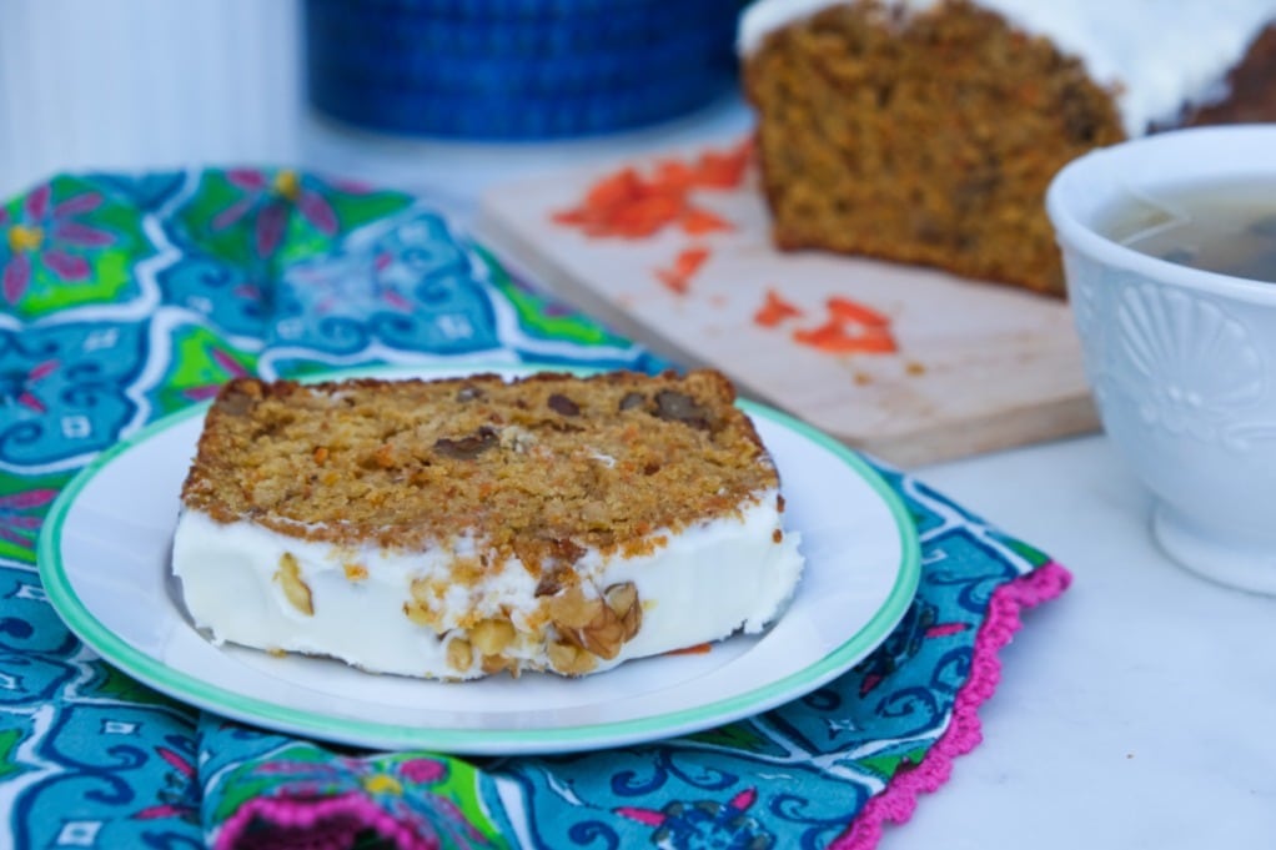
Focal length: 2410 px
The distance separating the white plate seen at (485, 712) and the slice of carrot cake seen at (483, 523) is roughly 0.034m.
Lengthwise, the white plate seen at (485, 712) comes in at around 0.158m.
The physical length of the slice of carrot cake seen at (483, 523) comes to roughly 0.113m.
The camera is separated from the white plate seen at (485, 712) by 0.441m.
